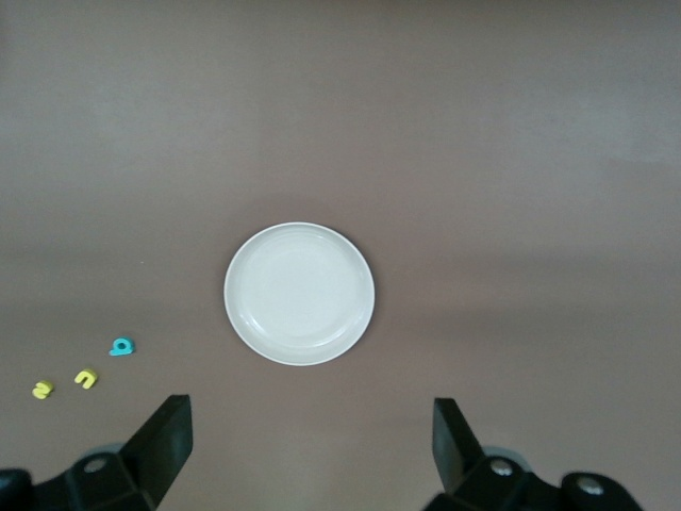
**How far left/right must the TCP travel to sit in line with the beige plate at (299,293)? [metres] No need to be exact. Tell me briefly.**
For the beige plate at (299,293): 0.05 meters left.

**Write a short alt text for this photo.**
White plate and small colourful letters between gripper fingers

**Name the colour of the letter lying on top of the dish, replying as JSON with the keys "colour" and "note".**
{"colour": null, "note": "No letter is on the dish; the small letter-shaped pieces are on the surface to its left."}

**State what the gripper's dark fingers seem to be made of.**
They seem to be made of black plastic, with metal screws at the joints.

